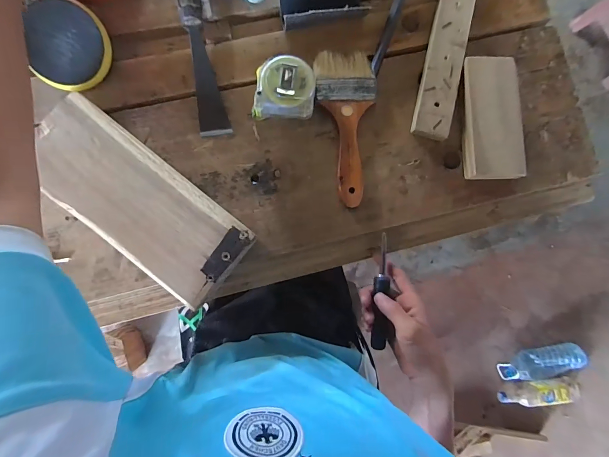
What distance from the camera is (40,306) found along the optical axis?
0.534 feet

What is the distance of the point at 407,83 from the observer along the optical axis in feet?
1.266

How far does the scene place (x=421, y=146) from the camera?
377 mm

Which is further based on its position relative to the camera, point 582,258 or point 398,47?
point 582,258

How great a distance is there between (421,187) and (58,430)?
1.212 feet

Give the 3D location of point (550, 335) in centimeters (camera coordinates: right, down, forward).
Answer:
(93.6, 40.5, 118.2)

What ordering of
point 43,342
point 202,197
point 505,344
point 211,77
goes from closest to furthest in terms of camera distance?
1. point 43,342
2. point 202,197
3. point 211,77
4. point 505,344

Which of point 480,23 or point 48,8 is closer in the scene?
point 48,8

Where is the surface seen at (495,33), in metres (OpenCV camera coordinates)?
(0.245, -0.249, 0.398)

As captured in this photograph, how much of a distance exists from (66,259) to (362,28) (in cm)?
44.1

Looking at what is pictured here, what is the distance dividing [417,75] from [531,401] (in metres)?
1.260

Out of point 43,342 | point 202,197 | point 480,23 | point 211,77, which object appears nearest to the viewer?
point 43,342

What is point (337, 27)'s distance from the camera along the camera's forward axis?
0.389 m

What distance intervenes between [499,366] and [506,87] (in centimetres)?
113.7

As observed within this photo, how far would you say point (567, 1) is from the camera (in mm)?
1265

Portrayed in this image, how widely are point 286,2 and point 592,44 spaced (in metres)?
1.553

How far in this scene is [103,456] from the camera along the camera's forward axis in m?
0.145

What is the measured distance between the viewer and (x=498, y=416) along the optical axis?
1.142 meters

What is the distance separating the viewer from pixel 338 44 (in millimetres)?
385

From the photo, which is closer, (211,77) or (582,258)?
(211,77)

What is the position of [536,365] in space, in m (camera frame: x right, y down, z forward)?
(0.842, 0.496, 1.128)

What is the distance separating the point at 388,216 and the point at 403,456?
0.229 meters

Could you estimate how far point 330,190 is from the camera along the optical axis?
366mm
